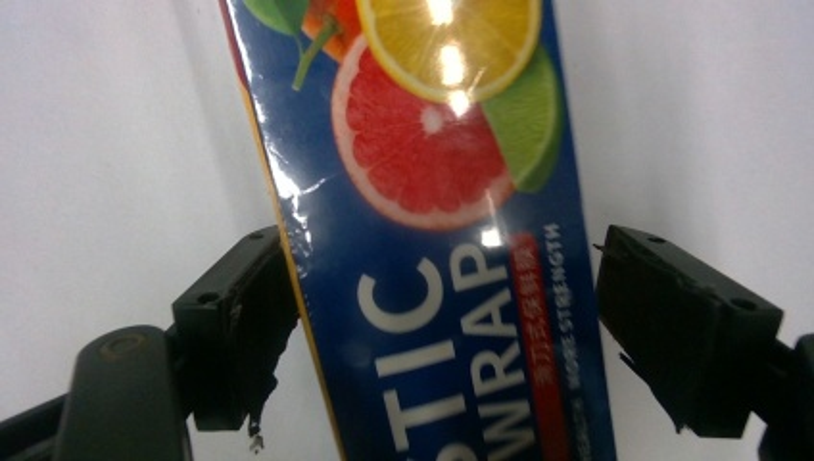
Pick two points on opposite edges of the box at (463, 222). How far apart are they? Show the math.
Actual size ≈ 5.0 cm
Edges: (288, 248), (581, 206)
Size in the image = √((581 − 288)² + (248 − 206)²) = 296 px
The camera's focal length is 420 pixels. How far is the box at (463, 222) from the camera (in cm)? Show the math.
Distance = focal length × actual size ÷ size in the image = 420 × 5.0 ÷ 296 = 7.1 cm
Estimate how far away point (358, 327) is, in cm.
7.0
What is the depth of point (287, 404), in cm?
12.6
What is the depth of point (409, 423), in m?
0.07
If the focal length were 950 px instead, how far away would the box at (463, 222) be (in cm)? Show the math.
Distance = focal length × actual size ÷ size in the image = 950 × 5.0 ÷ 296 = 16.0 cm
